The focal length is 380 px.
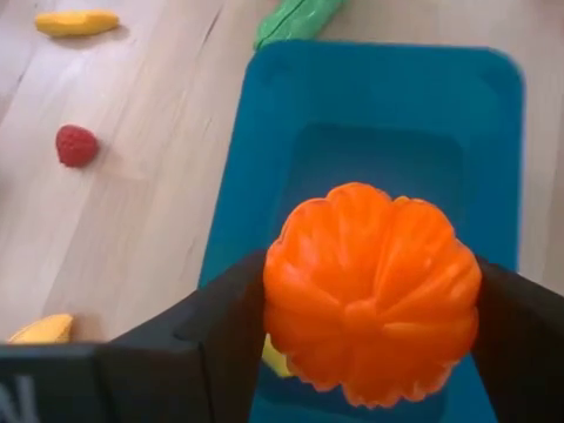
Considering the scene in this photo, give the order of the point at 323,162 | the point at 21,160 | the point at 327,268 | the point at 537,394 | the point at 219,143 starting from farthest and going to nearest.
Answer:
the point at 21,160
the point at 219,143
the point at 323,162
the point at 327,268
the point at 537,394

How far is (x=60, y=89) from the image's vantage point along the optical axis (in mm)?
301

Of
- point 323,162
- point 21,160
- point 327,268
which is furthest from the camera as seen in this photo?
point 21,160

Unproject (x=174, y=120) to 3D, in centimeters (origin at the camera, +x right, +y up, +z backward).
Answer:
(-7.4, 6.3, -27.3)

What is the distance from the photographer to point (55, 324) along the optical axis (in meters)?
0.23

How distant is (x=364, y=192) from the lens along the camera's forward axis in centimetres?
9.5

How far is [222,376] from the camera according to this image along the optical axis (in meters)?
0.07

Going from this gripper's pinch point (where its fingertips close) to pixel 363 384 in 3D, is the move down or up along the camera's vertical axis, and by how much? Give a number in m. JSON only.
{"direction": "down", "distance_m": 0.021}

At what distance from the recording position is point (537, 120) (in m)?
0.22

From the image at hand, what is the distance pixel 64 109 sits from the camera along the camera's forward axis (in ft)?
0.97

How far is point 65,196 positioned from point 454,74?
0.26 metres

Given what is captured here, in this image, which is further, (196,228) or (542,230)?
(196,228)

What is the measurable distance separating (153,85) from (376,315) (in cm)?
25.9

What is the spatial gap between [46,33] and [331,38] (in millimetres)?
221

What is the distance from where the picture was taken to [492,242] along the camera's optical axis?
6.77 inches

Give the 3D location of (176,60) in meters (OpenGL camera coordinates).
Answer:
(-0.076, 0.110, -0.286)

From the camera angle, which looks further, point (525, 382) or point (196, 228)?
point (196, 228)

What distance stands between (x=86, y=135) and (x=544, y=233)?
0.952ft

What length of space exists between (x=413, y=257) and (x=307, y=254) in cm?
2.3

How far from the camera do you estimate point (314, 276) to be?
85mm

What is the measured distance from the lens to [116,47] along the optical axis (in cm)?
30.1

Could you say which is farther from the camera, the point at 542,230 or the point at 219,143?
the point at 219,143

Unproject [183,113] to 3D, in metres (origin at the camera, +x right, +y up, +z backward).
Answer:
(-0.067, 0.068, -0.273)

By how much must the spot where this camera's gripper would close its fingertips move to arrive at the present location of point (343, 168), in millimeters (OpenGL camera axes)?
(18, 45, -128)

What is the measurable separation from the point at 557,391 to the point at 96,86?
1.055 ft

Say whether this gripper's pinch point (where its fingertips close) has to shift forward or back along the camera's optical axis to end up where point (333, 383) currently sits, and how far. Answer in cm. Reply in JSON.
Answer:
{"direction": "back", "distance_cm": 1.9}

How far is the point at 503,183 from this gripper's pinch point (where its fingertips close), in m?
0.11
